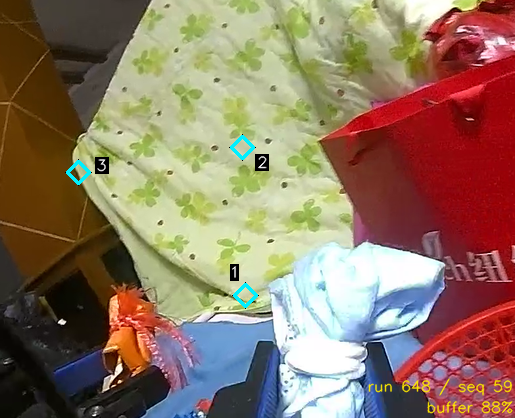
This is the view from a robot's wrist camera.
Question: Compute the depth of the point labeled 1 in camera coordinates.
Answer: 1141 millimeters

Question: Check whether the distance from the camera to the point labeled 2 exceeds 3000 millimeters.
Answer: no

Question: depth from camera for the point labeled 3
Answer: 1427 millimeters

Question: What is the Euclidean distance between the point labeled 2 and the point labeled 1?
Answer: 453 millimeters

